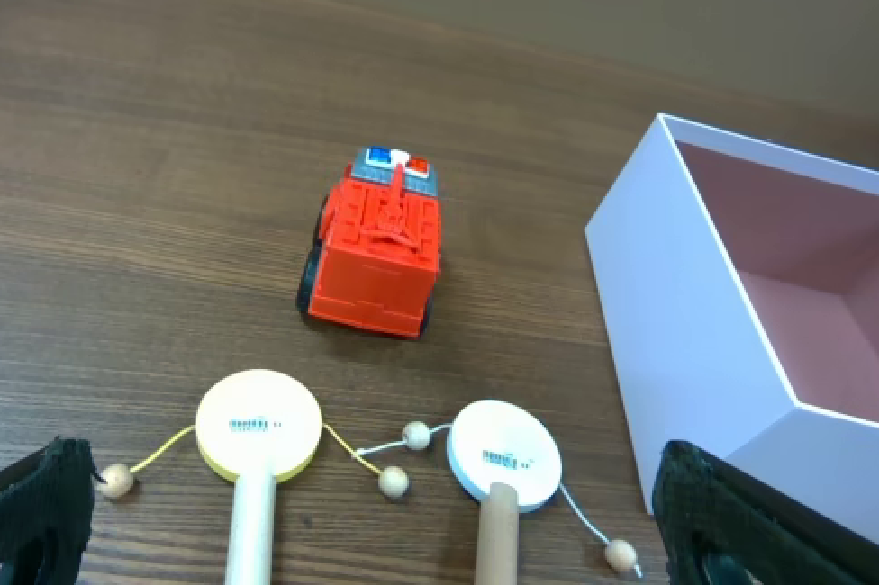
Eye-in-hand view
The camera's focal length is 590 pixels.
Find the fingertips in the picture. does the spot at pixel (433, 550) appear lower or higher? lower
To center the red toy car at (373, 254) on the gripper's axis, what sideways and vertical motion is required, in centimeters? left 0.1 centimeters / down 2.8 centimeters
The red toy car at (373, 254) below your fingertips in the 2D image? no
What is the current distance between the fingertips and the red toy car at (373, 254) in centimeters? 14.2 centimeters
